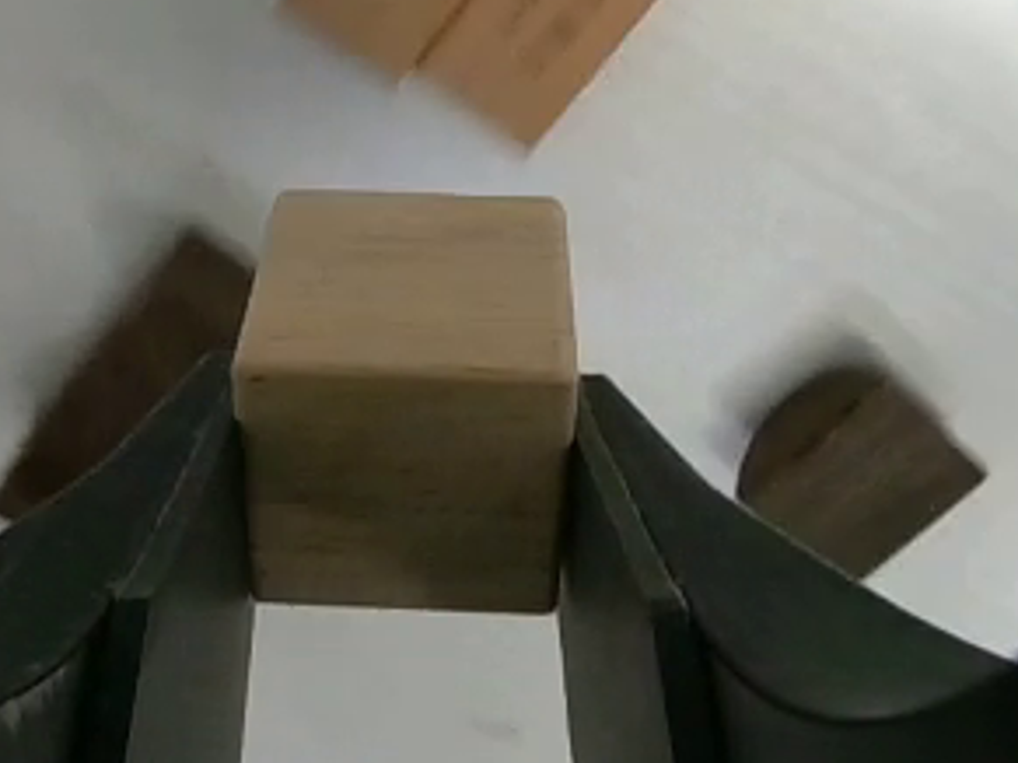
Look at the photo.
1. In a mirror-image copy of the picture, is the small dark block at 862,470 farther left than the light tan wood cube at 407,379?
Yes
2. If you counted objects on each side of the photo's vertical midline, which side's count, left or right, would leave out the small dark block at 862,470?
Left
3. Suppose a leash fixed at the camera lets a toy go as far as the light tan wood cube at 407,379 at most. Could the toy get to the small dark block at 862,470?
No
